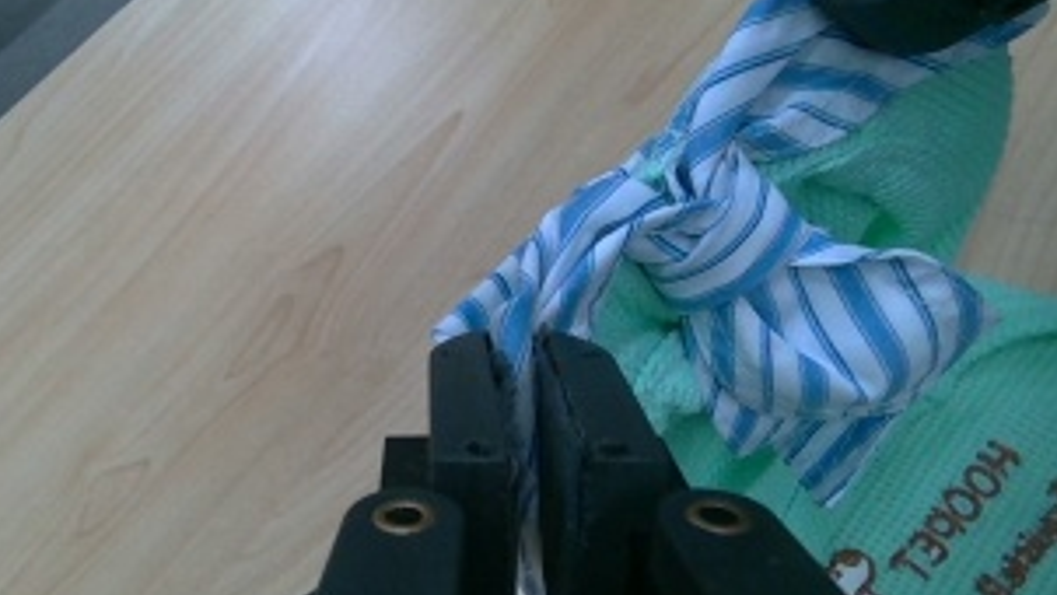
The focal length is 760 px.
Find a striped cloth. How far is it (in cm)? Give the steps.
Pixel: (824, 327)
Endpoints: (673, 119), (936, 376)
Span in the image = sqrt((936 - 673)^2 + (376 - 119)^2) = 368 px
True span ≈ 5.2 cm
Depth = focal length * true span / span in the image = 760 * 5.2 / 368 = 10.7 cm
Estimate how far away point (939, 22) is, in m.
0.103
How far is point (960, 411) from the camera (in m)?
0.200
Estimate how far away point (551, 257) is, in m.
0.095
